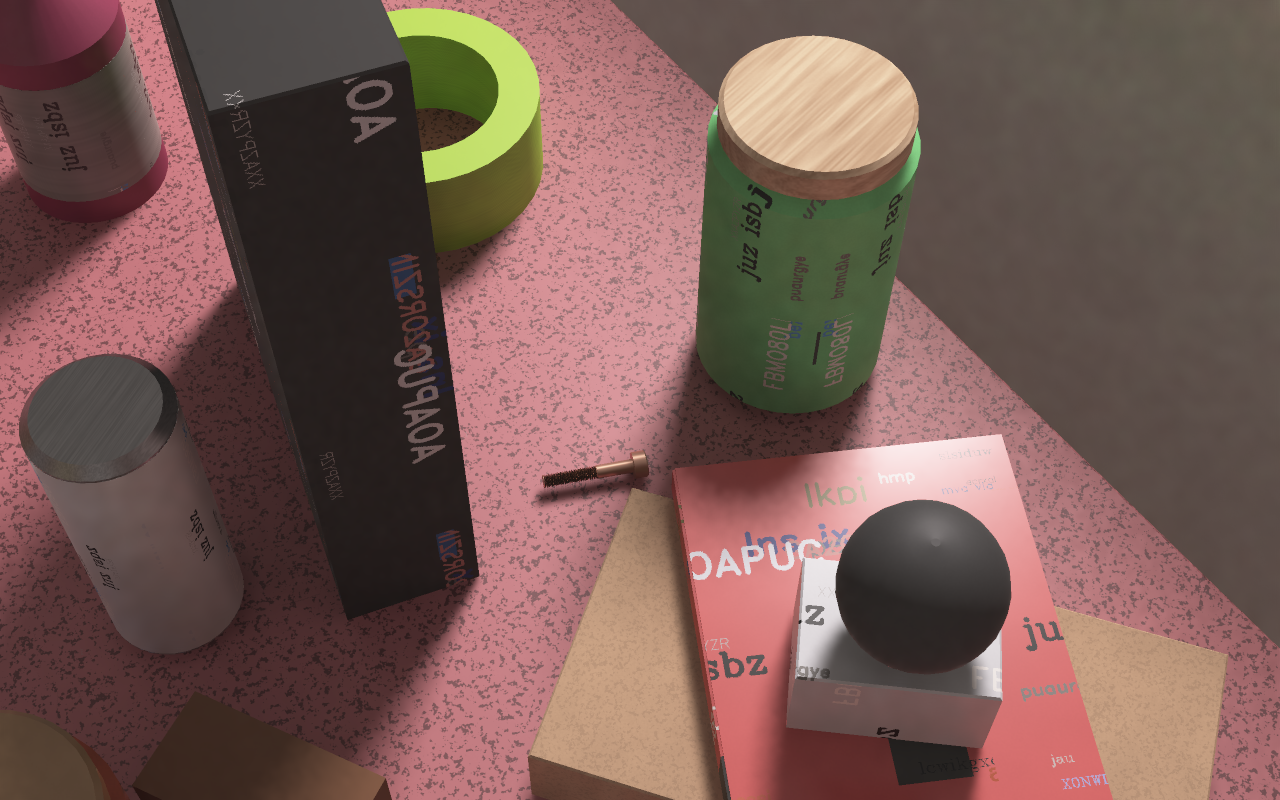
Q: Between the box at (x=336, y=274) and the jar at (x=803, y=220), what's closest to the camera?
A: The box
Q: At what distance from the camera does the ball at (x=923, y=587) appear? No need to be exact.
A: 526 millimeters
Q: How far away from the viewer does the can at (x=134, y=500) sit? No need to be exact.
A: 577 millimeters
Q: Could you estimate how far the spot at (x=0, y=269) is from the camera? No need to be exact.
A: 781 millimeters
